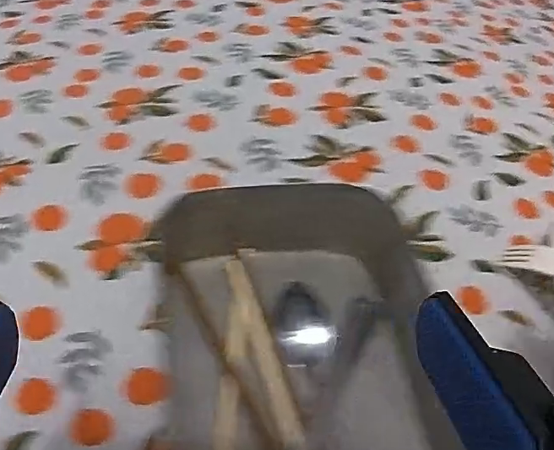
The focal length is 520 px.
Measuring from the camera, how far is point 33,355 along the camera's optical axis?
237mm

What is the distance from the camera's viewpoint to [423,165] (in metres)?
0.37

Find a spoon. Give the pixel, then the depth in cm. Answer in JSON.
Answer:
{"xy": [304, 328], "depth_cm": 25.1}

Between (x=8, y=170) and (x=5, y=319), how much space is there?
248 mm

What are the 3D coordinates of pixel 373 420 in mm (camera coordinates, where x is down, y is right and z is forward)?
(96, 49, 241)

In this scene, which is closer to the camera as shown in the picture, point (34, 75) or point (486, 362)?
point (486, 362)

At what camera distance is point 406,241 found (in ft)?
0.83

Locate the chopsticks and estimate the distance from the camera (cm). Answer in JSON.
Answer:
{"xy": [270, 378], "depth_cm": 24.8}

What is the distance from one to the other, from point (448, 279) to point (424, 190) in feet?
0.25

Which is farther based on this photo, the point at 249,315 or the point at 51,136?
the point at 51,136

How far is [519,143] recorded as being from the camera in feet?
1.35

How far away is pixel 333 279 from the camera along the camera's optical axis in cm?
29.2

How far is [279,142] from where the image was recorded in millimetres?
372

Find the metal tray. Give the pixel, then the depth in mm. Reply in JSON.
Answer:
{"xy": [279, 201], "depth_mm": 270}

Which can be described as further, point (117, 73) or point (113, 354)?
point (117, 73)

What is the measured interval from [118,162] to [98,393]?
164mm

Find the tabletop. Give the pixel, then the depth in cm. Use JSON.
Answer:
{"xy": [304, 91], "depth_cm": 41.8}

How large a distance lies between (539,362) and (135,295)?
0.23 meters

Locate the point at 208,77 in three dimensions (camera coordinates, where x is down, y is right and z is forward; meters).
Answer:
(-0.122, -0.056, 0.415)

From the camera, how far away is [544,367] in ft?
0.89

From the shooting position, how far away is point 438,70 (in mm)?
473
